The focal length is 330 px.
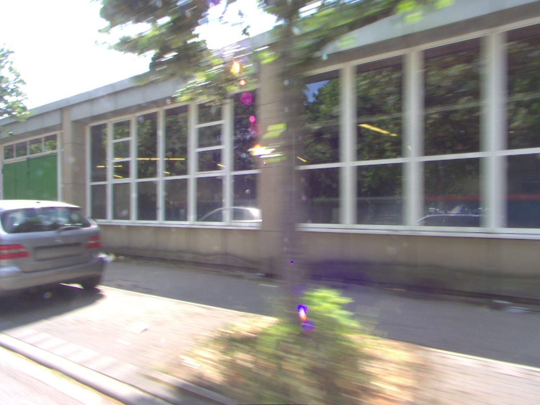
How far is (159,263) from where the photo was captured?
8.71m

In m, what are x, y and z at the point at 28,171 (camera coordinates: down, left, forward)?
(-1.16, 9.47, 13.20)

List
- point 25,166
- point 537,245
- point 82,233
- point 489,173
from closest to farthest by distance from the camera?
point 537,245 < point 489,173 < point 82,233 < point 25,166

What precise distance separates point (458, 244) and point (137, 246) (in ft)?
26.2

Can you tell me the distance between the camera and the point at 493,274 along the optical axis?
4.94m

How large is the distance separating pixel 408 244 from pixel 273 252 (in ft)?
8.24

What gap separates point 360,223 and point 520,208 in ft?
9.77

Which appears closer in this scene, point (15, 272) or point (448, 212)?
point (15, 272)

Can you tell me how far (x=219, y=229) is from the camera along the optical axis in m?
7.83

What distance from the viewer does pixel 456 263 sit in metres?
5.21

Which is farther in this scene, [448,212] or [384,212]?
[384,212]

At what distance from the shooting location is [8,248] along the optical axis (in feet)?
15.5

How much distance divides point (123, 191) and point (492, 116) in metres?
9.47

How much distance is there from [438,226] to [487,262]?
0.86 metres

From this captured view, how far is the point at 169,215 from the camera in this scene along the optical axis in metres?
10.4

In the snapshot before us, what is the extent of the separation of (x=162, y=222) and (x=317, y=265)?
472cm

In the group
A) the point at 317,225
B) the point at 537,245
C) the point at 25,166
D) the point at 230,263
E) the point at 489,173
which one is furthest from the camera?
the point at 25,166

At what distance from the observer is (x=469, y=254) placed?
202 inches

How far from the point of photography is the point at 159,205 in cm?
1070

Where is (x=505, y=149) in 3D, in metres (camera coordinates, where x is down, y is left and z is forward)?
(-0.78, -3.61, 5.04)

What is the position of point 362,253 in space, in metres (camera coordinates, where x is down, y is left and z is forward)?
(0.91, -1.70, 6.00)

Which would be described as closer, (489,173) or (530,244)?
(530,244)

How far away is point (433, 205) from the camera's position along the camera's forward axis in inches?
220
